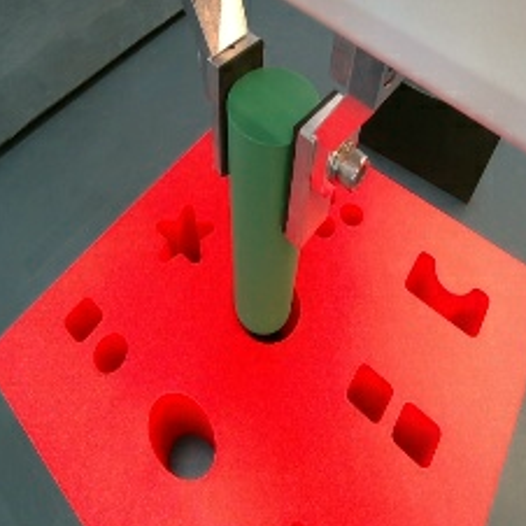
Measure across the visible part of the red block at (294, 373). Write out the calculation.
True size ~ 26.0 cm
Edges: (20, 319), (516, 417)
Size in the image = sqrt((516 - 20)**2 + (417 - 319)**2) = 506 px
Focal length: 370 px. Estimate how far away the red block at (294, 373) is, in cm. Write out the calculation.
Depth = focal length * true size / size in the image = 370 * 26.0 / 506 = 19.0 cm
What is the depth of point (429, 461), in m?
0.167
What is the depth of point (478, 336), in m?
0.191
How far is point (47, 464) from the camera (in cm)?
17.0
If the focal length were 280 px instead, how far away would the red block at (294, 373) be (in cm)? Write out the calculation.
Depth = focal length * true size / size in the image = 280 * 26.0 / 506 = 14.4 cm
